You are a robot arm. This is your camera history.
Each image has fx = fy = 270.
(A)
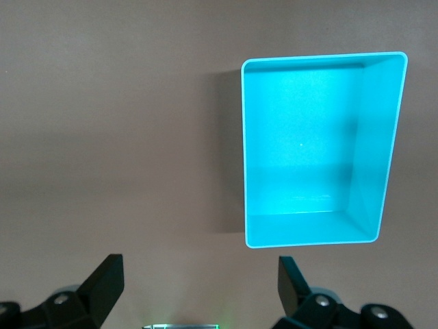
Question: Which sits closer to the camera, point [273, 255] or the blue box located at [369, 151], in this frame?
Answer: blue box located at [369, 151]

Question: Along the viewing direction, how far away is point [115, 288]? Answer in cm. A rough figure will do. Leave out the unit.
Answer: 14

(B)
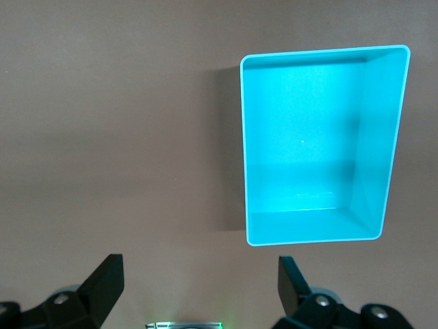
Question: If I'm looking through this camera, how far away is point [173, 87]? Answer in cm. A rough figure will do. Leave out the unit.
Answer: 48

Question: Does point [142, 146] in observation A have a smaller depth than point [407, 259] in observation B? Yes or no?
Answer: Yes

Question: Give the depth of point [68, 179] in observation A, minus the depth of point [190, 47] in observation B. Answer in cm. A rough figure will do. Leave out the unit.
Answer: 8

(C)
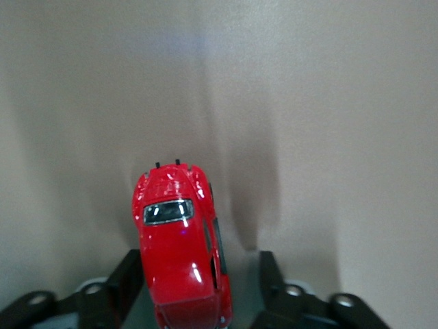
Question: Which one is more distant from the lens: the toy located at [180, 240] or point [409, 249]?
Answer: point [409, 249]

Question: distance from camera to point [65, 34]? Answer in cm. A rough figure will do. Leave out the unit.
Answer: 14

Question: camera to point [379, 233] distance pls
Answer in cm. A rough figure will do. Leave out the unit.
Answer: 16

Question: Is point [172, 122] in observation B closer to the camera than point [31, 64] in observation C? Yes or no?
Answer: No

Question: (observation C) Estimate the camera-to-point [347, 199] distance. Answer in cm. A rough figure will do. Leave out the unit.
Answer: 16

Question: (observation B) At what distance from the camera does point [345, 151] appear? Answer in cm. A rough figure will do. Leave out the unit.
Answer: 51

